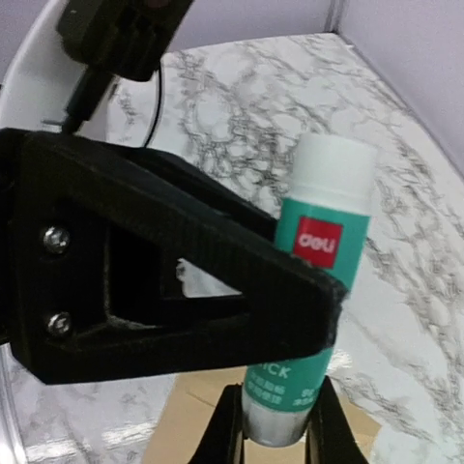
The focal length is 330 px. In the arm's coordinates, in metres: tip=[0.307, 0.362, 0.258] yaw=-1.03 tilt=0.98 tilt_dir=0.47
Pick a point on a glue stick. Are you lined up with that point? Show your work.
Glue stick: at (324, 228)
Where the gripper would land if lowered vertically: (265, 399)
Offset right in the picture ≈ 0.005 m
Offset up in the picture ≈ 0.027 m
Picture right, in the arm's axes = (cos(yaw), sin(yaw)) = (cos(-1.03), sin(-1.03)) = (0.515, -0.857)
Picture up, in the arm's axes = (-sin(yaw), cos(yaw)) = (0.857, 0.515)
Move = offset right × picture right + offset up × picture up = 0.005 × (0.515, -0.857) + 0.027 × (0.857, 0.515) = (0.026, 0.010) m
Goal = tip + move = (0.307, 0.362) + (0.026, 0.010) = (0.333, 0.372) m
Length of the move = √(0.026² + 0.010²) = 0.028 m
Lined up (within 0.02 m)? 0.028 ≥ 0.02, so no
